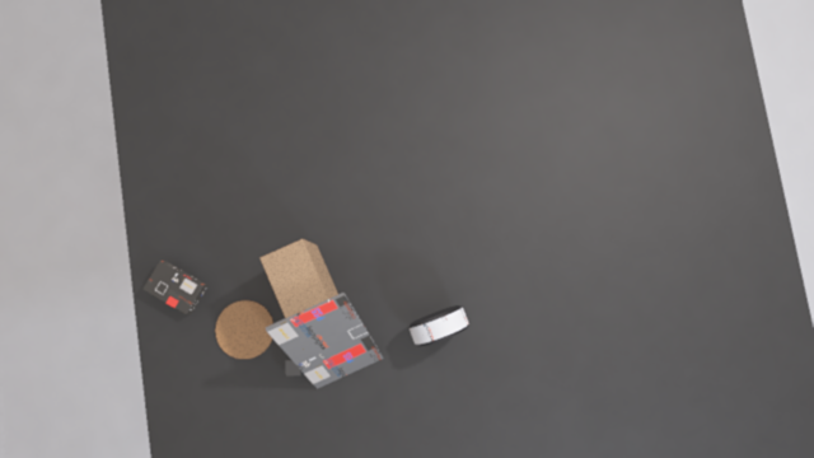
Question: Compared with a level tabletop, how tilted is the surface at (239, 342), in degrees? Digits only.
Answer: 0

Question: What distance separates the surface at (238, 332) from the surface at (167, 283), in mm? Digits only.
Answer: 132

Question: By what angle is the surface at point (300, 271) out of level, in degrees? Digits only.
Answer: 0

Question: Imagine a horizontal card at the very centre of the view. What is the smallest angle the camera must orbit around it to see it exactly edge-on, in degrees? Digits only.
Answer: 85

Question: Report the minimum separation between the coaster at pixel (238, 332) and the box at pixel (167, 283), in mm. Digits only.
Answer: 41

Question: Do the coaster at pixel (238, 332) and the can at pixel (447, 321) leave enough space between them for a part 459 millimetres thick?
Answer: no

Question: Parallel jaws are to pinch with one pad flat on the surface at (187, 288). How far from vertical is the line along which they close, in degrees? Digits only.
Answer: 1

